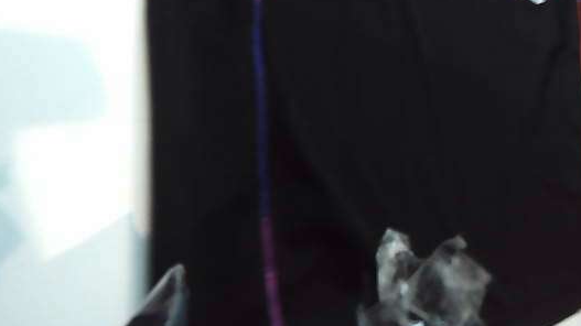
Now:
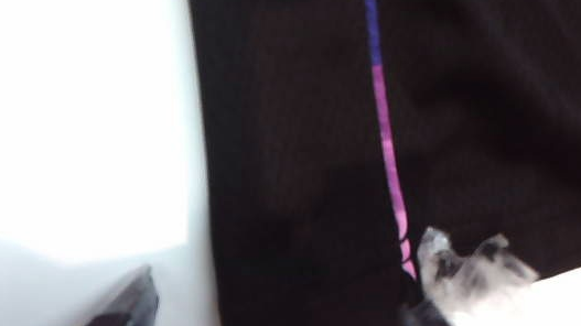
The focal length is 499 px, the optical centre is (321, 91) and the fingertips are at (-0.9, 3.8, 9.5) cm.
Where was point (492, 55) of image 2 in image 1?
[338, 214]
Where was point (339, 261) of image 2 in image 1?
out of view
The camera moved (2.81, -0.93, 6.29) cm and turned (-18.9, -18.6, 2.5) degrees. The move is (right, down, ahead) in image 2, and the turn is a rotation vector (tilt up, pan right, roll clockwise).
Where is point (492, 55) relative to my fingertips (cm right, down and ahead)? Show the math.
Same point in image 1: (338, 214)
Lens distortion: small
With the camera's turn undone = (338, 214) rotated by (18.9, 18.6, -2.5) degrees = (509, 43)
Disparity in x = 509 - 492 = 17 px
Pixels from centre = 509 - 321 = 188 px
Depth = (focal length * move right - pixels from centre * move ahead) / disparity = (499 * 2.81 - 188 * 6.29) / 17 = (1402.19 - 1182.52) / 17 = 219.67 / 17 = 12.9 cm
Right of the camera = (x - centre x) * depth / focal length = (492 - 321) * 12.9 / 499 = 4.4 cm
Down from the camera = (y - centre y) * depth / focal length = (55 - 91) * 12.9 / 499 = -0.9 cm
From the fingertips = (right, down, depth) - fingertips = (4.4, -0.9, 12.9) - (-0.9, 3.8, 9.5) = (5.3, -4.7, 3.4) cm
If I closed now, would that point be between the fingertips? no
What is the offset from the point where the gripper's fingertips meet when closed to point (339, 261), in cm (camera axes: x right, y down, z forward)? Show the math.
Same point in image 1: out of view, so can't triangulate
Estimated depth ≈ 11.9 cm
Right of the camera = (x - centre x) * depth / focal length = (339 - 321) * 11.9 / 499 = 0.4 cm
Down from the camera = (y - centre y) * depth / focal length = (261 - 91) * 11.9 / 499 = 4.1 cm
From the fingertips = (right, down, depth) - fingertips = (0.4, 4.1, 11.9) - (-0.9, 3.8, 9.5) = (1.3, 0.3, 2.4) cm
If I closed now, would that point be between the fingertips? no
